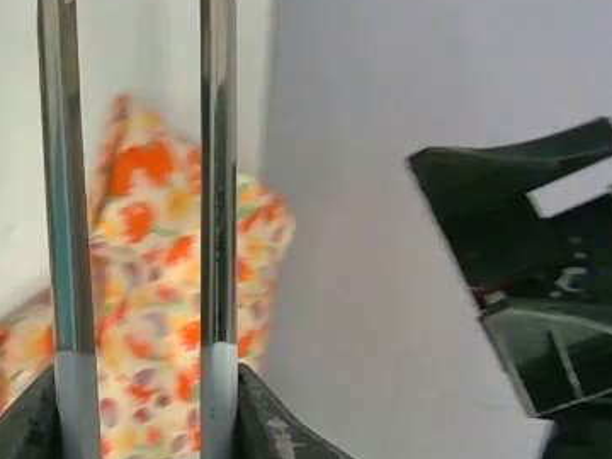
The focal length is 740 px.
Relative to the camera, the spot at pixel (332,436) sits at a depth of 885 mm.
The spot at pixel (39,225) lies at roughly 463 mm from the camera.
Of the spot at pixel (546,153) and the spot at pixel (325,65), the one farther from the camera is the spot at pixel (325,65).
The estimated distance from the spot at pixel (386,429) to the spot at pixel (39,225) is 531 mm.
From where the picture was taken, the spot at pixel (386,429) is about 862 mm away.
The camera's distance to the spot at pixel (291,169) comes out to 861 mm.
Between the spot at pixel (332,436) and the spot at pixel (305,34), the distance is 463 mm.
